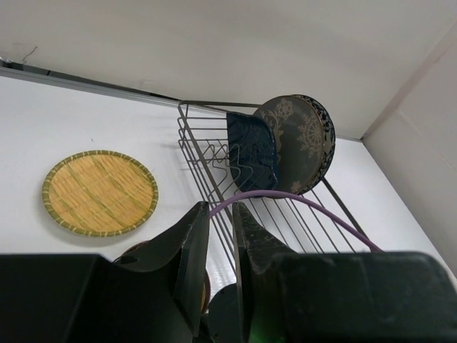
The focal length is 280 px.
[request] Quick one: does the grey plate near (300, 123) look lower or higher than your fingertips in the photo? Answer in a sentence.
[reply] In the photo, the grey plate near (300, 123) appears higher than the fingertips.
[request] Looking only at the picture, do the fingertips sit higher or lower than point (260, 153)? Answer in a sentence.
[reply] The fingertips are lower in the picture.
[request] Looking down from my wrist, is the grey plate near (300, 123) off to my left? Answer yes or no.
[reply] No
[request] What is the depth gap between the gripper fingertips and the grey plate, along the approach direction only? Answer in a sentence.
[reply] That'd be 33.9 cm.
